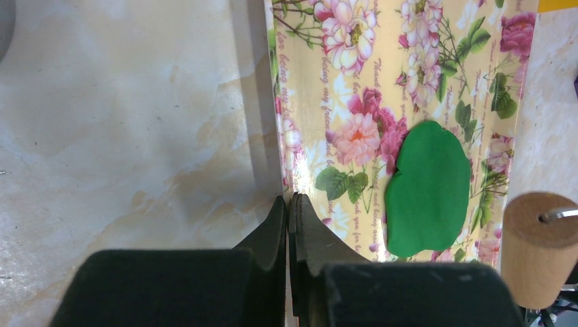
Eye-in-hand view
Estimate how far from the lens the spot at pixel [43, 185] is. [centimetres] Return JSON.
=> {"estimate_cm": 10.2}
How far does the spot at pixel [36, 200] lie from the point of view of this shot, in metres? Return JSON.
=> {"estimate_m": 0.102}
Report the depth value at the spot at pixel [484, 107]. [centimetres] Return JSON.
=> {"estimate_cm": 22.6}
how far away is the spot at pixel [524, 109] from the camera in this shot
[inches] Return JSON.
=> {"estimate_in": 10.6}
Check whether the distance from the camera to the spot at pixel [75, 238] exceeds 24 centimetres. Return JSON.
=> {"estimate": false}
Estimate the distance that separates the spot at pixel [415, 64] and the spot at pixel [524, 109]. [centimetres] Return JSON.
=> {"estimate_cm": 17.0}
